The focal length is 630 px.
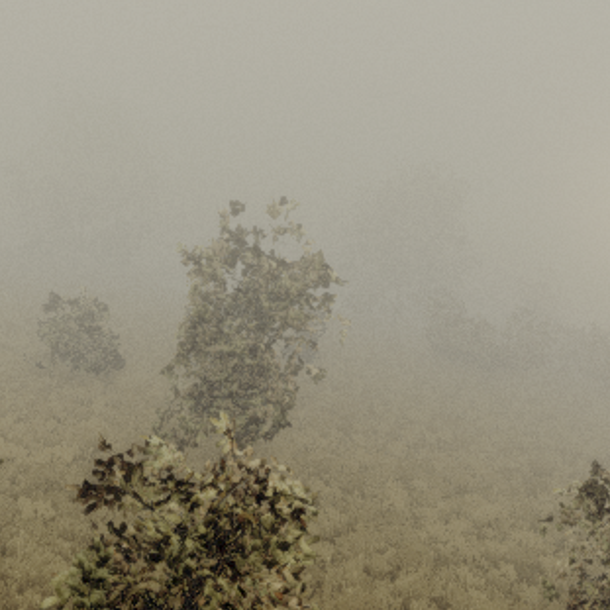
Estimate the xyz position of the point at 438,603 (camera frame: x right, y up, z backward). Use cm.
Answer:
(236, -520, -1289)

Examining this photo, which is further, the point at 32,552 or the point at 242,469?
the point at 32,552

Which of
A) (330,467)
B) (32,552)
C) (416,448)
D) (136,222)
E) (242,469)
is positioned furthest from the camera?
(136,222)

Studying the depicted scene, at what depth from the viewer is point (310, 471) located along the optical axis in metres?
17.8

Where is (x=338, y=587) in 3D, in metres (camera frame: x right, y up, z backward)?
(0.55, -4.94, -12.77)

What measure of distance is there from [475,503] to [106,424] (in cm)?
1003

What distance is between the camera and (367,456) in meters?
19.2

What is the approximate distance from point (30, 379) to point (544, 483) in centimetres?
1656

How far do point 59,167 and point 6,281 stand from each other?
18.1 meters

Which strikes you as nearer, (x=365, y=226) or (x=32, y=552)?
(x=32, y=552)

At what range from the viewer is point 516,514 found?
1755cm

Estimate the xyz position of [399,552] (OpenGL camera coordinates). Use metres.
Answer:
(1.78, -4.62, -13.62)

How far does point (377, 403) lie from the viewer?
27.4m

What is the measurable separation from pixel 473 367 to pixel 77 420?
28.1 meters

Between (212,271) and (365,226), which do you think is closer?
(212,271)

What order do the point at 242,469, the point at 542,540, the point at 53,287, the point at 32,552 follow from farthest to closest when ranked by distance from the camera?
the point at 53,287 → the point at 542,540 → the point at 32,552 → the point at 242,469

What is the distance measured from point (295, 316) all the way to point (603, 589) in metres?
7.22

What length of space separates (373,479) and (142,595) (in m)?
11.2
